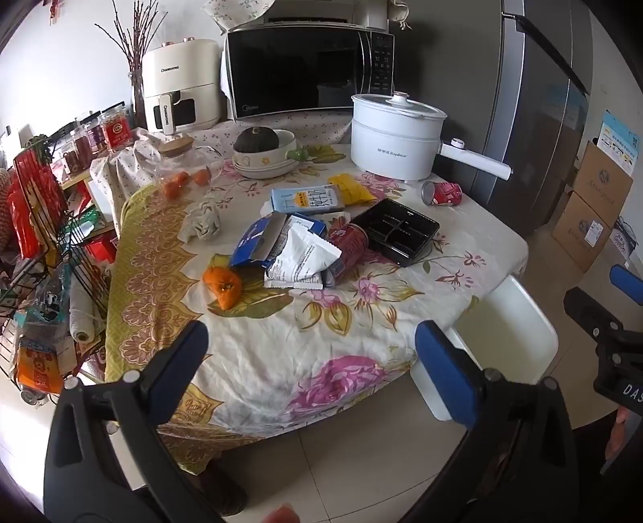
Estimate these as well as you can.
The point at (348, 390) and the point at (344, 55): distance in inches? A rough figure will do. Reply in plain English.

Just about 28 in.

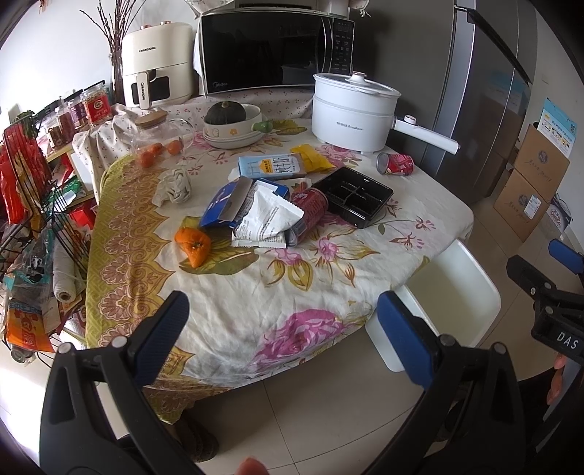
The point at (294, 367) and the point at (171, 178): distance in inches? A rough figure will do. Reply in plain English.

Just about 19 in.

